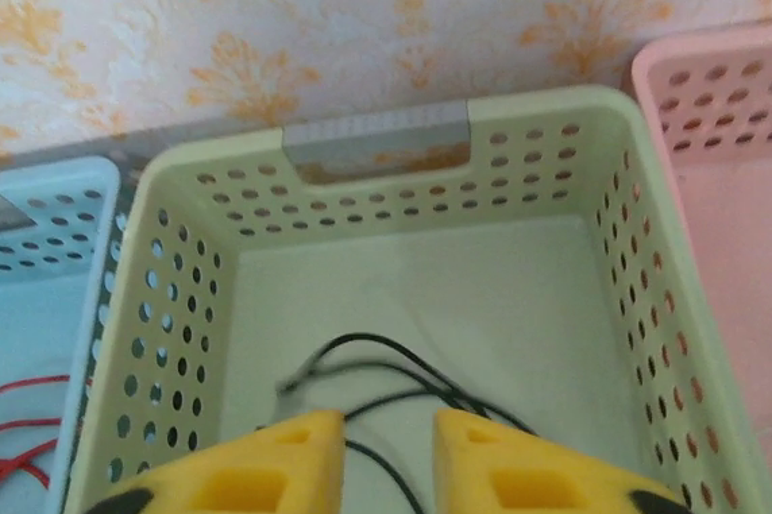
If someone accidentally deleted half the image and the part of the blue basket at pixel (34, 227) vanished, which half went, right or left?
left

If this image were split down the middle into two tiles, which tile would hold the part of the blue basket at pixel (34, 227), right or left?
left

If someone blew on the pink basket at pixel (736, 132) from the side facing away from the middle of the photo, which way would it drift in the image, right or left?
left

